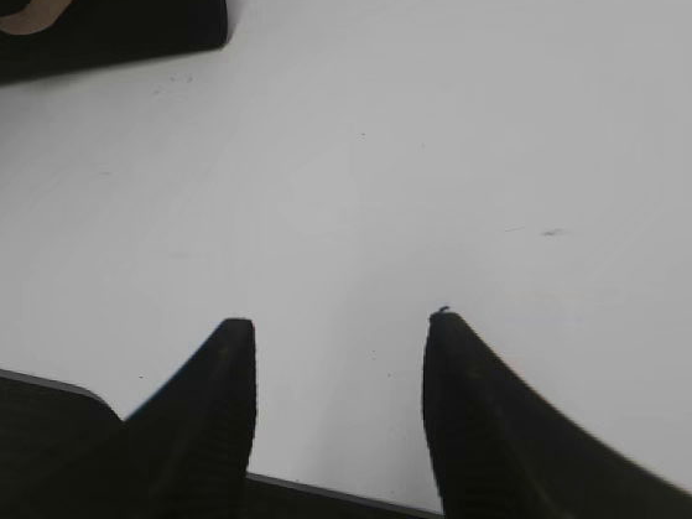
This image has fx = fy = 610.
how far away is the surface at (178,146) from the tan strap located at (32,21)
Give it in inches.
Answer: 4.8
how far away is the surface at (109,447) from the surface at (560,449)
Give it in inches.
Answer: 2.2
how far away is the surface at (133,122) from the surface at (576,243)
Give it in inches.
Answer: 12.0
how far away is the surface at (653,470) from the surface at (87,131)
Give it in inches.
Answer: 15.7
